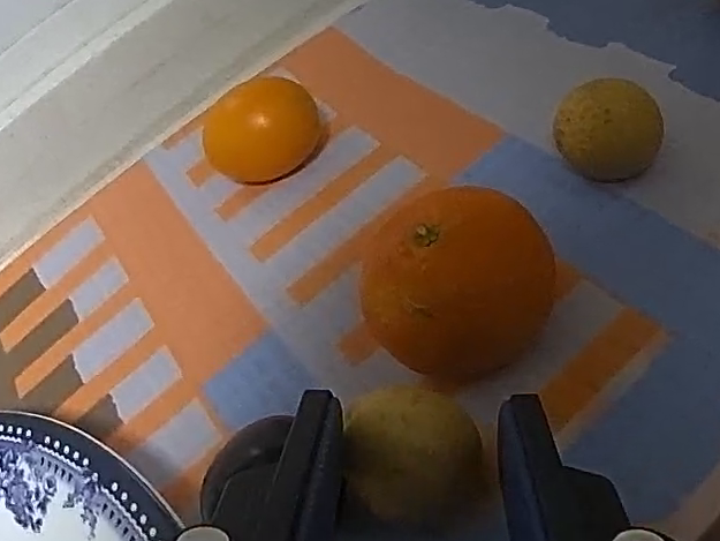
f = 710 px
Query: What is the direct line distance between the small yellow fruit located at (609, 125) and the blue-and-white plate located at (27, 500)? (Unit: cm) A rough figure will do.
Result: ~17 centimeters
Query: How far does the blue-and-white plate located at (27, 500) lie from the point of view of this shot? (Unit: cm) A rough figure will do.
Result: ~15 centimeters
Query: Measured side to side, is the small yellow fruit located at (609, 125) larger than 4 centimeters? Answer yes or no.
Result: no
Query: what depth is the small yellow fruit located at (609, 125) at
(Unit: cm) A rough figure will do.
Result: ~16 centimeters
